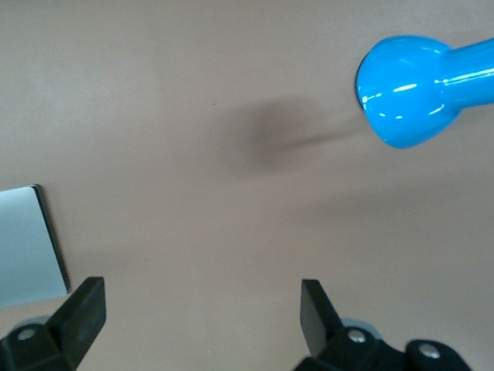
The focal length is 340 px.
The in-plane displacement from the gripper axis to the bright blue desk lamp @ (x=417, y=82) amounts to 7.6 inches right and 4.7 inches up.
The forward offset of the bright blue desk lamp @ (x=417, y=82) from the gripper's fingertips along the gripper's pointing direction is 6.5 inches.
